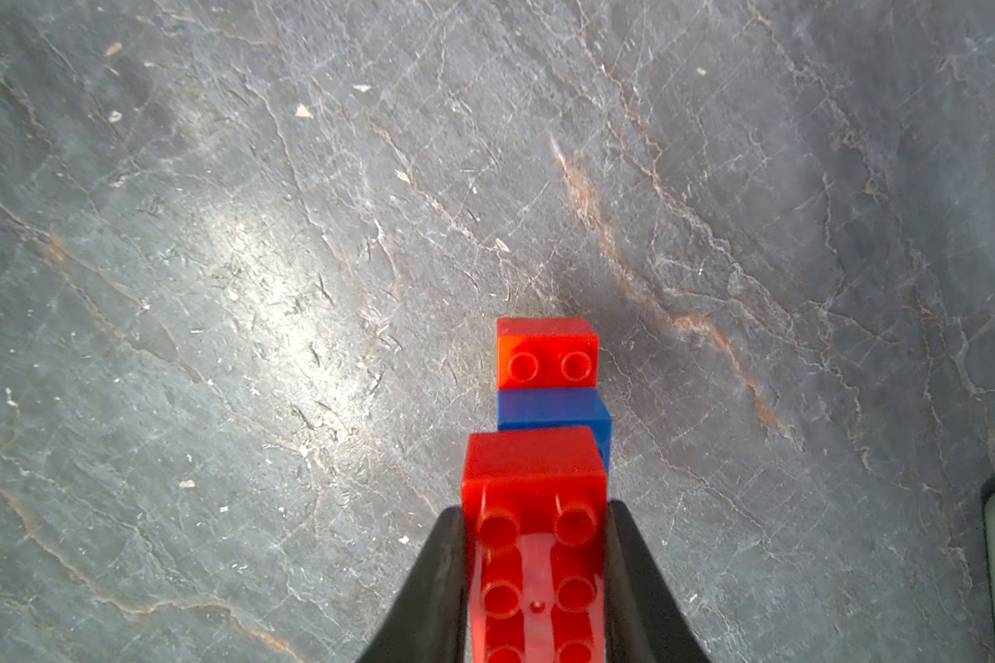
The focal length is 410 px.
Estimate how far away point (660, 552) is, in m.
0.22
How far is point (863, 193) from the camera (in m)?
0.18
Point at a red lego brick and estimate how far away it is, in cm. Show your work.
Position in the image: (547, 349)
Opposite edges: (498, 353), (598, 352)
Apparent size = √((598 − 498)² + (353 − 352)²) = 100 px
True size ≈ 3.1 cm
Depth = focal length × true size ÷ apparent size = 410 × 3.1 ÷ 100 = 12.7 cm
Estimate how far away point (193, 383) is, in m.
0.18
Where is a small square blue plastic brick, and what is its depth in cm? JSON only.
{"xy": [555, 406], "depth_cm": 11.8}
